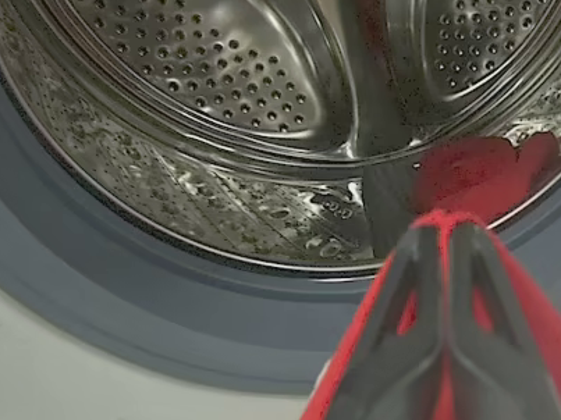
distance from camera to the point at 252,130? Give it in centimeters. Approx. 71.1 centimeters.
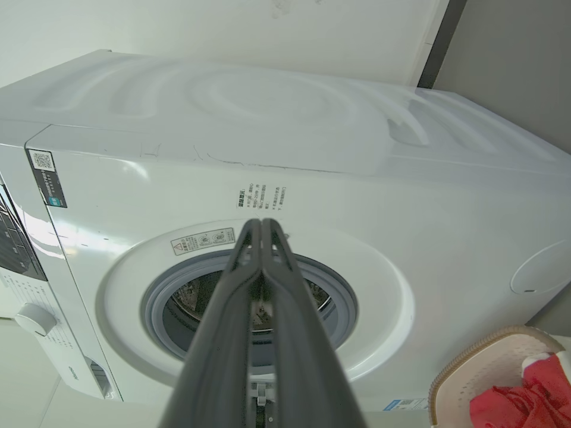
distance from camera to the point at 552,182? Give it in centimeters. Approx. 37.5 centimeters.
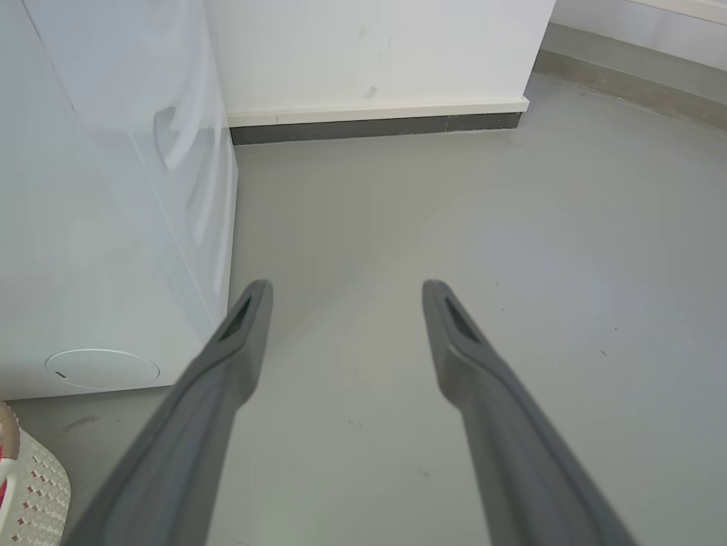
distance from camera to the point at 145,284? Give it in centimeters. Approx. 30.8 centimeters.
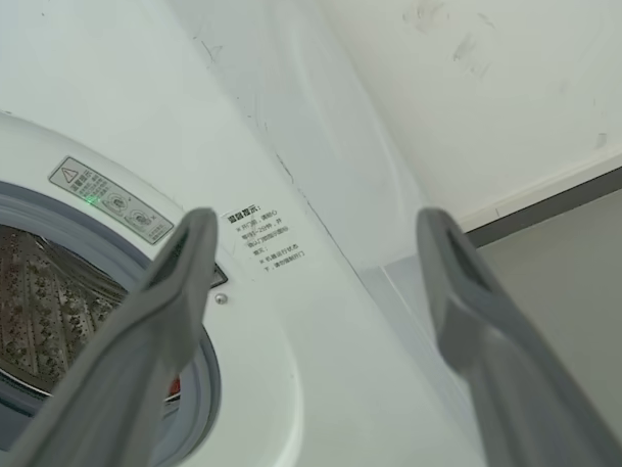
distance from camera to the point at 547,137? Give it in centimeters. Approx. 89.5 centimeters.
